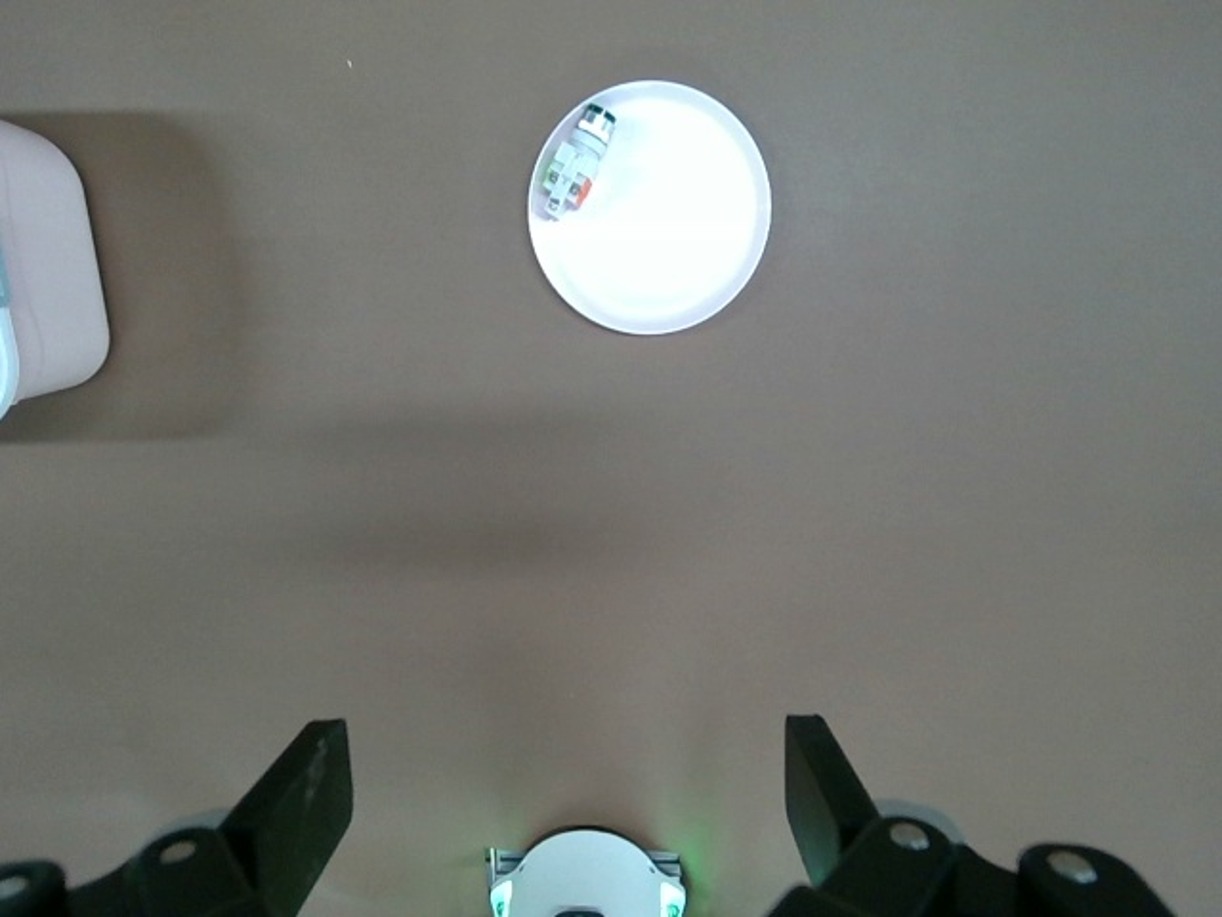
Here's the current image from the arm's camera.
What's the pink plate at x=669, y=230's width? Answer in a sentence. -> The width across the pink plate at x=669, y=230 works out to 7.4 inches.
distance the pink plate at x=669, y=230 and the small white-and-green component at x=575, y=163
Answer in a sentence. -> The pink plate at x=669, y=230 and the small white-and-green component at x=575, y=163 are 3.5 inches apart.
How much distance separates the camera from the pink plate at x=669, y=230? Answer in a sentence. -> The pink plate at x=669, y=230 appears at a camera distance of 22.8 inches.
